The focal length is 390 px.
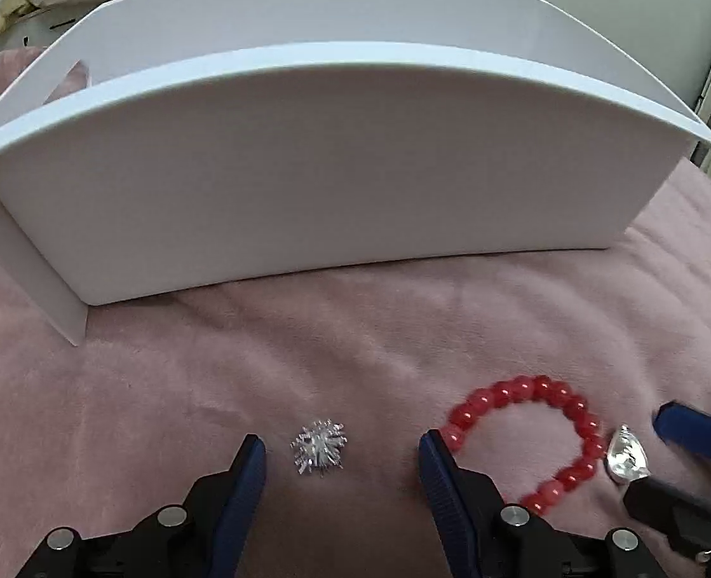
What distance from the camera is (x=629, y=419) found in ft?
0.435

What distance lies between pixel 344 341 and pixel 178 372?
0.064m

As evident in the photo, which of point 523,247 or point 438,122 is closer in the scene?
point 438,122

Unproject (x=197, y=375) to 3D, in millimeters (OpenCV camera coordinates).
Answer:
(-58, 31, 132)

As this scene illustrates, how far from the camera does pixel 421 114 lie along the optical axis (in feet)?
0.326

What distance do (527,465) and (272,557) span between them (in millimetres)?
95

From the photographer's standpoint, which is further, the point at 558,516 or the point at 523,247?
the point at 523,247

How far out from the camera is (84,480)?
99 millimetres

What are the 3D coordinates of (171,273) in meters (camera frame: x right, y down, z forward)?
(-0.070, -0.008, 0.139)

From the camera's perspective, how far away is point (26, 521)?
3.25 inches

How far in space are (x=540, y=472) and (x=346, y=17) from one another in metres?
0.261

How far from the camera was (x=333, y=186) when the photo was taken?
4.74 inches

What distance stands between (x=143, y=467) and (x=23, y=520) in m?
0.058

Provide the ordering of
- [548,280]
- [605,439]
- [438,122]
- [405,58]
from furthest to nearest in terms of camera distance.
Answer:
[548,280]
[605,439]
[438,122]
[405,58]

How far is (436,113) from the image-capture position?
10.0 cm

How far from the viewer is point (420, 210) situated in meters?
0.139

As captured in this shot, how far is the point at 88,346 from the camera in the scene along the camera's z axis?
13.3cm

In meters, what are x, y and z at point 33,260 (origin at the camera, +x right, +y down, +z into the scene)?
(-0.114, -0.015, 0.105)

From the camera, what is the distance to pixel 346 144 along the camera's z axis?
10.6cm

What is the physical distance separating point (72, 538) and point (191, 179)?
0.099 meters

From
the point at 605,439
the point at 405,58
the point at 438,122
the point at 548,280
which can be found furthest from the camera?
the point at 548,280

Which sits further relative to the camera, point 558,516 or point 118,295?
point 118,295

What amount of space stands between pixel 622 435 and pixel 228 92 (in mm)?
181
